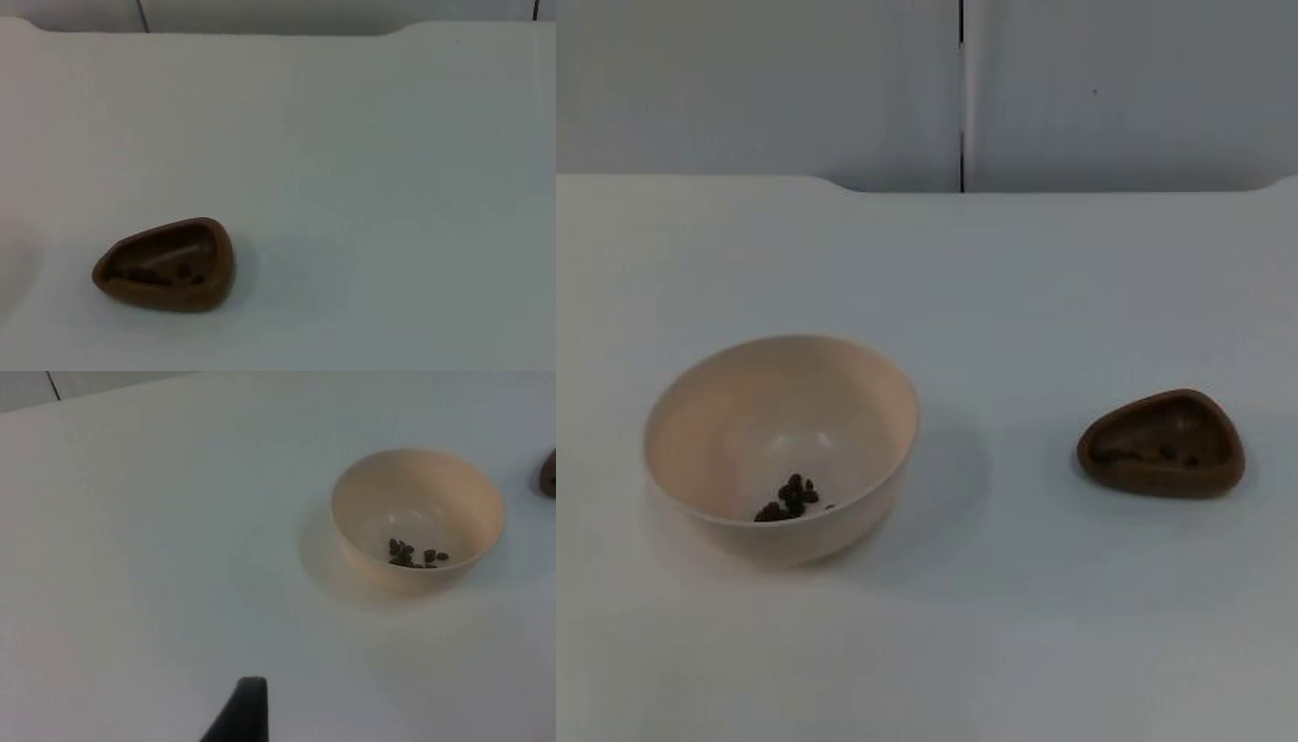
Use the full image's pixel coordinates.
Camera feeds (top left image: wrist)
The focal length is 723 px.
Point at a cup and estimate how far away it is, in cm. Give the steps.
Location: (166, 264)
Endpoints: (94, 264), (235, 264)
Size in pixels = 235 - 94 = 141 px
True size ≈ 9.6 cm
Depth = focal length · true size / size in pixels = 723 · 9.6 / 141 = 49.2 cm
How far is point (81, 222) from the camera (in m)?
0.555
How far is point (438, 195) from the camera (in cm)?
56.1
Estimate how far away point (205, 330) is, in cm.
48.4
